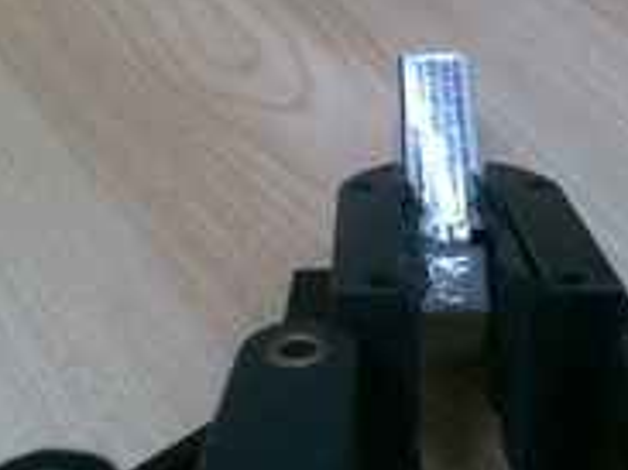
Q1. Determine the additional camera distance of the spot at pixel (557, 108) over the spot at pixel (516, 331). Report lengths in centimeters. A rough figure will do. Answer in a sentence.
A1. It's 5 cm deeper.

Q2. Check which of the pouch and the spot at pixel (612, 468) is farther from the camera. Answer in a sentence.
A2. This photo doesn't show any pouch.

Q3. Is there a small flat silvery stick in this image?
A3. yep

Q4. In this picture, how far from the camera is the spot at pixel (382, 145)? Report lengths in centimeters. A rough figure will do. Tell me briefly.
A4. 13 cm.

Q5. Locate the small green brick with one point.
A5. The camera can't see the small green brick from here.

